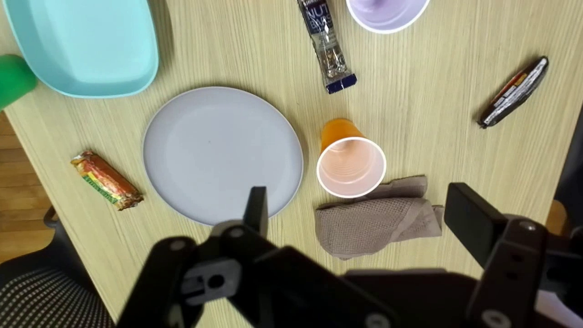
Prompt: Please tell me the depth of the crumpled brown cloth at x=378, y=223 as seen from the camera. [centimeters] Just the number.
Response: 59.7

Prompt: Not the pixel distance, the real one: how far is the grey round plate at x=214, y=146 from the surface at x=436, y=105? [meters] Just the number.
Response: 0.363

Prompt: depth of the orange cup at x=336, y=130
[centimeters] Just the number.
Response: 48.2

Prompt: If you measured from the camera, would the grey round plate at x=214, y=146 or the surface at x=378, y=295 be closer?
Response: surface at x=378, y=295

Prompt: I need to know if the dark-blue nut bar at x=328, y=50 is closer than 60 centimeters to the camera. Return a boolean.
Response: true

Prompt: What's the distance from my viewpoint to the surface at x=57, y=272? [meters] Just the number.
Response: 0.947

